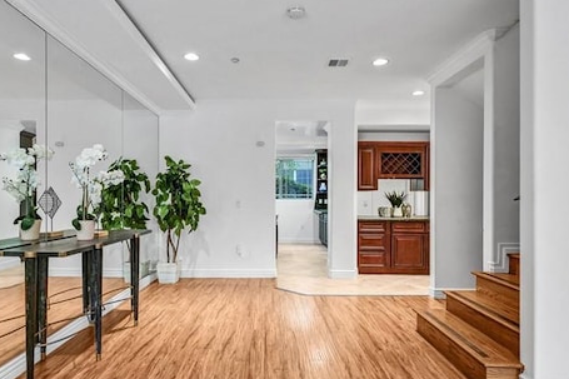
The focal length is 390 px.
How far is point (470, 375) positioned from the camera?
2.83 metres

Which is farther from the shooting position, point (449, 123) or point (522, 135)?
point (449, 123)

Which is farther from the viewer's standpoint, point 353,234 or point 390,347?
point 353,234

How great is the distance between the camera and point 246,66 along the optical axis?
4.47m

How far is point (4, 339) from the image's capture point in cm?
268

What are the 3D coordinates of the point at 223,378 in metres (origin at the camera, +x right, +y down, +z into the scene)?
(-0.43, 1.32, 2.78)

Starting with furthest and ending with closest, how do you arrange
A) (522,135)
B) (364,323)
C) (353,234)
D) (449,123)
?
(353,234) > (449,123) > (364,323) > (522,135)

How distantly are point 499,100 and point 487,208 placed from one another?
1005mm

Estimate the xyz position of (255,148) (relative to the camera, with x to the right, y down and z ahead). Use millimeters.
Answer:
(-452, -643, 6067)

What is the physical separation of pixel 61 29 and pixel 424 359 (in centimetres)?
386

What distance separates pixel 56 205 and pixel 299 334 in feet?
7.86

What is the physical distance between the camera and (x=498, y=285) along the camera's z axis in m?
3.39

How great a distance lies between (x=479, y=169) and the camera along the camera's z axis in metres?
4.98

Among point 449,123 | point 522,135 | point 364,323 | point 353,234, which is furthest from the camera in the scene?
point 353,234

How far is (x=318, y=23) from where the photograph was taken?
10.9 ft

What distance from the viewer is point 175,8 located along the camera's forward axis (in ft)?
9.81

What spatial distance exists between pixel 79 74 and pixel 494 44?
3.85 meters

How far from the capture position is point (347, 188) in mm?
6081

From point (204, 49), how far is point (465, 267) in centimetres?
397

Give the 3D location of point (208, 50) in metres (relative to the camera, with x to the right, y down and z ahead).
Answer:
(-0.78, -1.41, 3.92)

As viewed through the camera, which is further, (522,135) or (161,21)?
(161,21)

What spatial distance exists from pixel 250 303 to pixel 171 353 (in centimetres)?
158

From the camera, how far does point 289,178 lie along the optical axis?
10.7m
